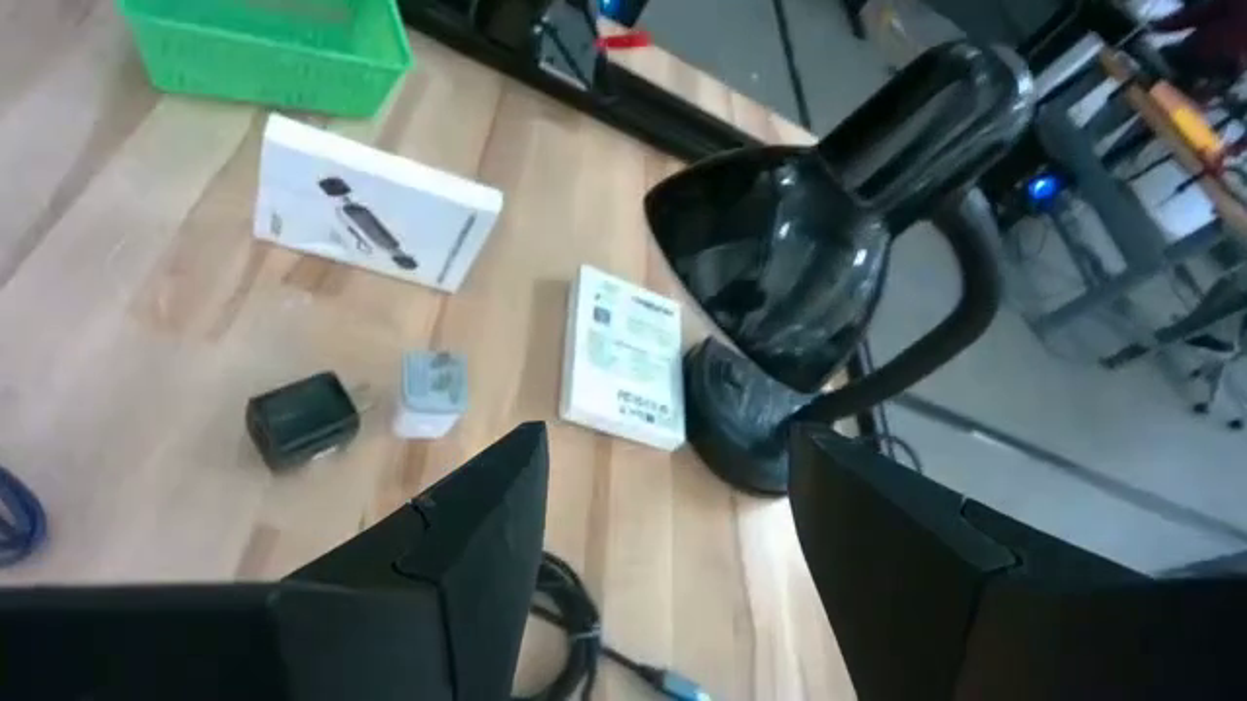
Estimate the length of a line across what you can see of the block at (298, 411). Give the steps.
Actual size ≈ 3.4 cm
Edges: (287, 385), (317, 455)
Size in pixels = √((317 − 287)² + (455 − 385)²) = 76 px
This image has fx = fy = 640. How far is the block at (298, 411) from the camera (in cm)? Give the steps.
Distance = focal length × actual size ÷ size in pixels = 640 × 3.4 ÷ 76 = 28.6 cm
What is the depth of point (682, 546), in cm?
38.6
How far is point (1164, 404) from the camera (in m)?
3.216
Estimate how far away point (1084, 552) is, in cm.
6.4
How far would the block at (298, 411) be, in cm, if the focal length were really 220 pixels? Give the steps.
Distance = focal length × actual size ÷ size in pixels = 220 × 3.4 ÷ 76 = 9.8 cm
